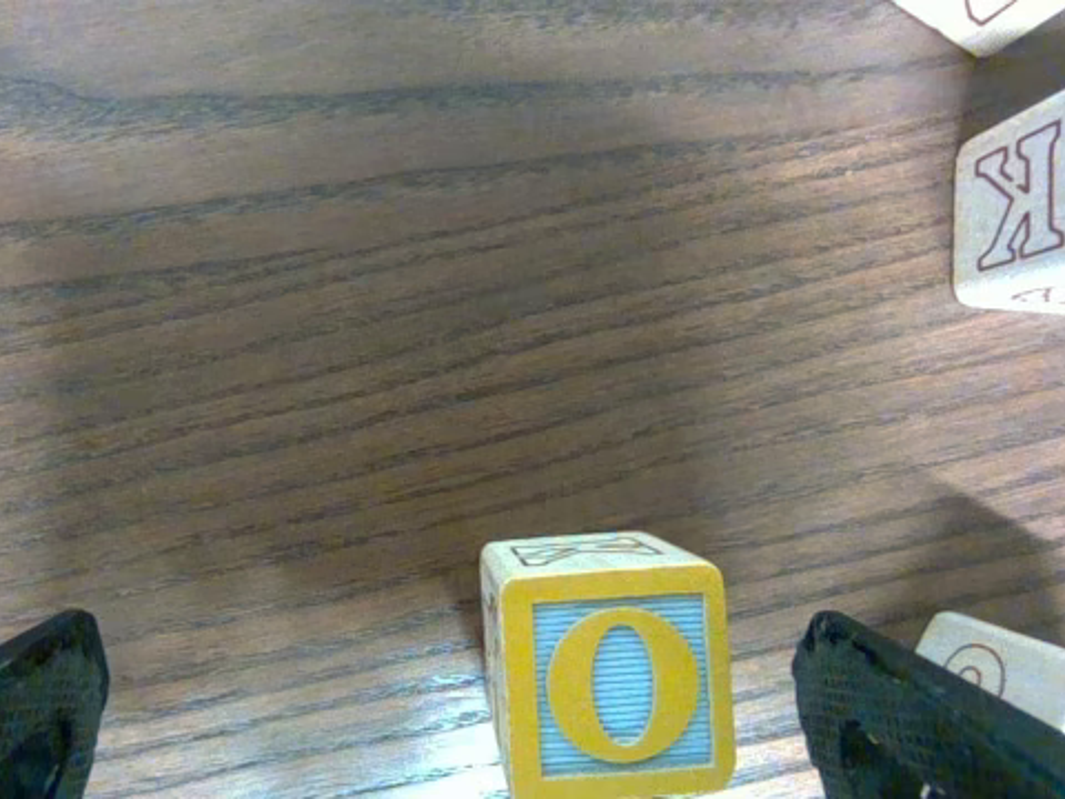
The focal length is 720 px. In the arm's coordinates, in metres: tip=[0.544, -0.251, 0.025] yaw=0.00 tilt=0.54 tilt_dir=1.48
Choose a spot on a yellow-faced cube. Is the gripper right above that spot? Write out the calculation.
Yellow-faced cube: at (604, 602)
Spot straight below the gripper: (430, 614)
Gap right in the image ≈ 0.021 m
Gap up in the image ≈ 0.007 m
Image right, in the arm's axes = (cos(yaw), sin(yaw)) = (cos(0.00), sin(0.00)) = (1.000, 0.000)
Image up, in the arm's axes = (-sin(yaw), cos(yaw)) = (0.000, 1.000)
Move = gap right * image right + gap up * image up = 0.021 * (1.000, 0.000) + 0.007 * (0.000, 1.000) = (0.021, 0.007) m
Target = tip + move = (0.544, -0.251) + (0.021, 0.007) = (0.565, -0.244) m
Length of the move = sqrt(0.021^2 + 0.007^2) = 0.022 m
Lined up (within 0.02 m)? 0.022 >= 0.02, so no
